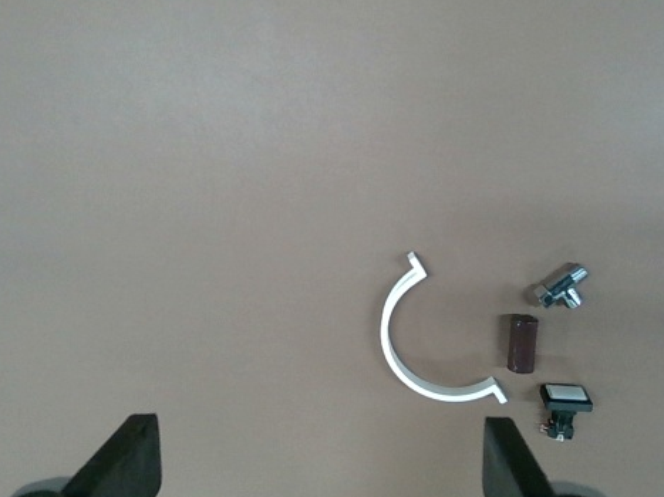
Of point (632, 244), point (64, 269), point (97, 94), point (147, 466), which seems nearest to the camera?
point (147, 466)

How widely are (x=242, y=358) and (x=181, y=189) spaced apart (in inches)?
8.29

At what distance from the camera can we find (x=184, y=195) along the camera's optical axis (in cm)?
63.3

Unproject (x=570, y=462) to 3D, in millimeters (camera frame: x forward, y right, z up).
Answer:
(639, 283, -253)

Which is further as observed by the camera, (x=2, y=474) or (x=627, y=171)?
(x=2, y=474)

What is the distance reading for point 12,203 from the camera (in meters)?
0.659

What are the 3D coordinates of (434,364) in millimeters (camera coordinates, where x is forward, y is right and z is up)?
(636, 119, -134)

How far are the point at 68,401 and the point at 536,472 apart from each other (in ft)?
2.319

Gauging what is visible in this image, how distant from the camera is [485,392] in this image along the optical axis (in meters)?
0.615

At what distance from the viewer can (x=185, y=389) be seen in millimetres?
679

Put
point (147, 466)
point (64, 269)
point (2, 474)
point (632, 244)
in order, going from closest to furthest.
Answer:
point (147, 466) < point (632, 244) < point (64, 269) < point (2, 474)

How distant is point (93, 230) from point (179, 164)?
0.440 ft

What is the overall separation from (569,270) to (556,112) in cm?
17.1

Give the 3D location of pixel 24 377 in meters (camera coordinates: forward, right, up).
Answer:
(0.702, -0.383, -0.161)

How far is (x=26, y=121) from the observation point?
2.093 ft

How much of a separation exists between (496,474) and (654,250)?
1.766 ft

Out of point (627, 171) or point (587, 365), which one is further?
point (587, 365)

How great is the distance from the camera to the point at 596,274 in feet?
1.949

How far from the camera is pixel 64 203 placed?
652mm

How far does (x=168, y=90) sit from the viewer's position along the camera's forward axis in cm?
61.2

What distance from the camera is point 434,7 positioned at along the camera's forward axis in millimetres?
562

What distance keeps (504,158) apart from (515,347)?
0.682 ft
